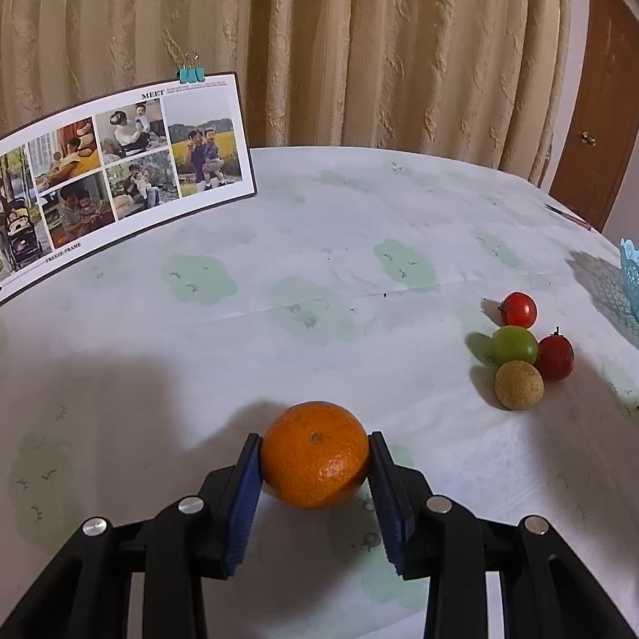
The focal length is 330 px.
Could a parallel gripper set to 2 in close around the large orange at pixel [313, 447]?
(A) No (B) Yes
B

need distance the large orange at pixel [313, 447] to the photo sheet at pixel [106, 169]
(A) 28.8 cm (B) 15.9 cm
A

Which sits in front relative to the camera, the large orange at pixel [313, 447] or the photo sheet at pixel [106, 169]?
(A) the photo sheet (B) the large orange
B

